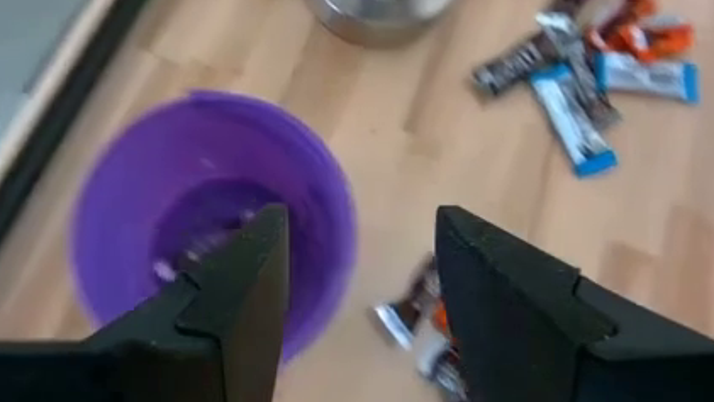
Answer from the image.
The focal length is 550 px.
Measured at the fingertips, my distance to the purple basket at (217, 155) is 11 inches.
